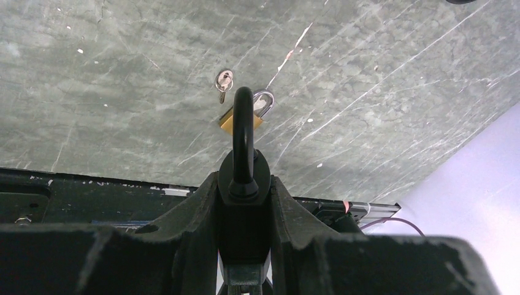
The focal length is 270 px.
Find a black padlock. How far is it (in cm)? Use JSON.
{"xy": [226, 122], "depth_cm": 25.6}
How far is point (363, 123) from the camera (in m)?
0.37
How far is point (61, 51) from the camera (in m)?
0.17
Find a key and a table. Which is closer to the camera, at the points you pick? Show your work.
Key: at (223, 80), depth ≈ 23.3 cm
Table: at (380, 92), depth ≈ 33.9 cm
Depths: 23.3 < 33.9
Closer to the camera: key
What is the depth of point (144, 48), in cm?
18.9
